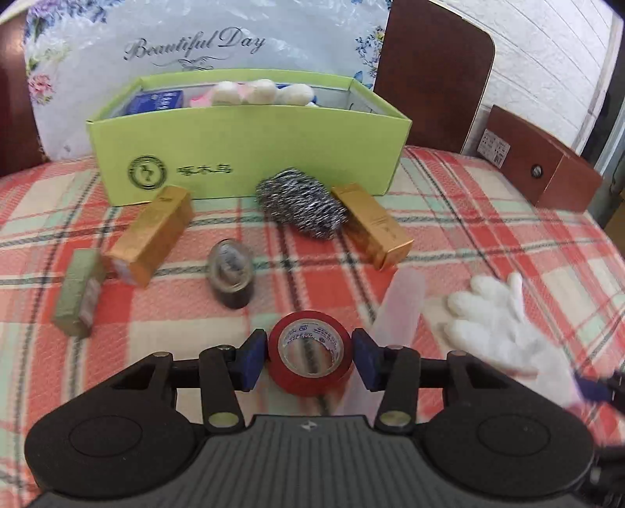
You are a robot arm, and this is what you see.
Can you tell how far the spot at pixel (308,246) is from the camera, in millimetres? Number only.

229

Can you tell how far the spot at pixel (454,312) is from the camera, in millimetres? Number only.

210

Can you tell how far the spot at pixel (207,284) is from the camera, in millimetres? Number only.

191

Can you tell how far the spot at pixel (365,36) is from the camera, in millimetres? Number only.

284

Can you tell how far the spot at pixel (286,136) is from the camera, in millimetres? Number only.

217

